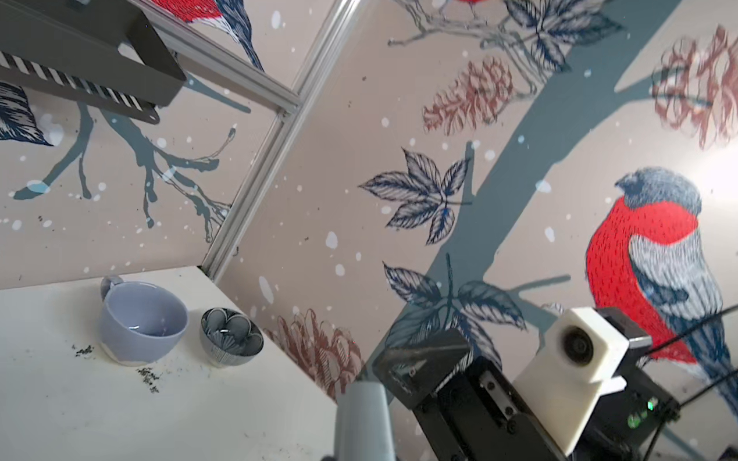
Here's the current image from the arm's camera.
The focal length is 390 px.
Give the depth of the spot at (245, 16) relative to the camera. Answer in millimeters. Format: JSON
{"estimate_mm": 658}
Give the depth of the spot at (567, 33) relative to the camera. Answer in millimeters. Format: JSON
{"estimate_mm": 669}
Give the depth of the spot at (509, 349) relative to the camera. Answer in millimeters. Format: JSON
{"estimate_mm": 710}
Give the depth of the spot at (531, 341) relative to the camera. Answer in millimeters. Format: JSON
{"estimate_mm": 696}
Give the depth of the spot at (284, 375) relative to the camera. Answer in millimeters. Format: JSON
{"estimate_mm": 749}
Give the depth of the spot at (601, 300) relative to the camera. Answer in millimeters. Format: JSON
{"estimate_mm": 658}
